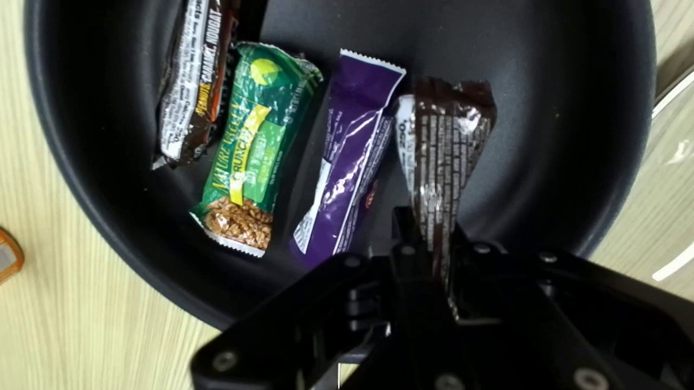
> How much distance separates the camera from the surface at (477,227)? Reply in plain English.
The z-distance from the camera to the surface at (477,227) is 24 cm.
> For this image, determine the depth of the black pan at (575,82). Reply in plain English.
The black pan at (575,82) sits 19 cm from the camera.
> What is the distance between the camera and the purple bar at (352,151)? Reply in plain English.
By my estimate, the purple bar at (352,151) is 20 cm from the camera.
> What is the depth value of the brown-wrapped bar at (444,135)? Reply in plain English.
The estimated depth of the brown-wrapped bar at (444,135) from the camera is 13 cm.
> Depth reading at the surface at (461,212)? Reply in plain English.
From the lens, the surface at (461,212) is about 24 cm away.
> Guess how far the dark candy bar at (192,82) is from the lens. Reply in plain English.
In camera coordinates, the dark candy bar at (192,82) has a depth of 21 cm.
